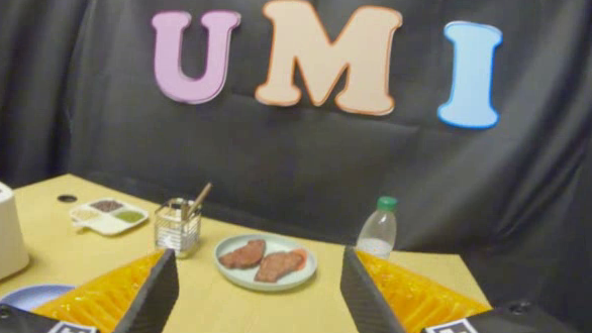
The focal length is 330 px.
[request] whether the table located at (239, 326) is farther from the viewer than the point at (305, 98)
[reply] No.
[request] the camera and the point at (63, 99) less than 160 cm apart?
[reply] Yes.
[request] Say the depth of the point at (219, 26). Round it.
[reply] I'd say 84 cm.
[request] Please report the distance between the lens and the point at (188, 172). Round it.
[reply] I'd estimate 96 cm.
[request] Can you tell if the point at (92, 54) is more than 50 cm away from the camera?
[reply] Yes.
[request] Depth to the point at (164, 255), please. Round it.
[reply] Close to 13 cm.
